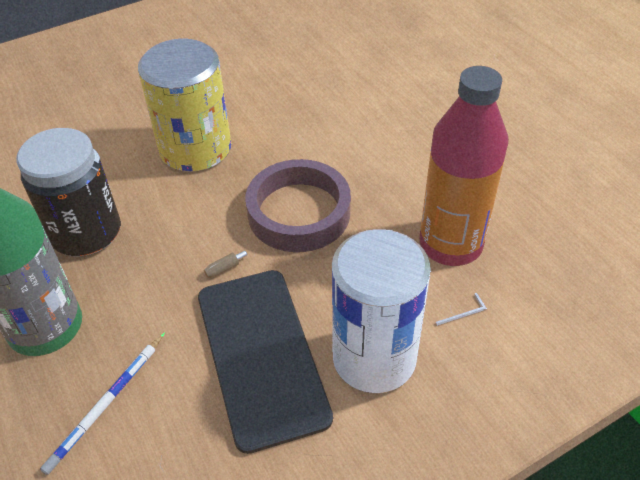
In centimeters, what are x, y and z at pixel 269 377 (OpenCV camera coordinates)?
(-3.9, 10.6, 55.3)

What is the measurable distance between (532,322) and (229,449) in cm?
26.4

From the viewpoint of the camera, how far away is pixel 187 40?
0.674 metres

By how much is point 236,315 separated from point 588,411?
0.929 feet

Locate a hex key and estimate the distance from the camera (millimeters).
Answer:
[466,313], 595 millimeters

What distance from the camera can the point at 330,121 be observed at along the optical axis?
76.3 cm

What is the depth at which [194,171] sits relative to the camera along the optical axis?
711 millimetres

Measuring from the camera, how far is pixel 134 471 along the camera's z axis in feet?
1.689

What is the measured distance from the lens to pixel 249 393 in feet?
1.787

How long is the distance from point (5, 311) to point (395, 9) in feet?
1.975

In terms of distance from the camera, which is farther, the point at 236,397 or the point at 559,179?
the point at 559,179

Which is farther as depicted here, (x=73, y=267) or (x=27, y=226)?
(x=73, y=267)

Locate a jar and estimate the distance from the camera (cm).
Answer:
(69, 191), 58.4 cm

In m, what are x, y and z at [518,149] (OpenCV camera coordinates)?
(0.201, -0.092, 0.729)

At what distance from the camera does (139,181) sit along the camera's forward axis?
0.709 m

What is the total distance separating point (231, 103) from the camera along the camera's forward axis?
0.786m

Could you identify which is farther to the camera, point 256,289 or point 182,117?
point 182,117

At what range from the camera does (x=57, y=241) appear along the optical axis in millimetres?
629

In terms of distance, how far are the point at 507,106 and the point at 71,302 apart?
488 mm
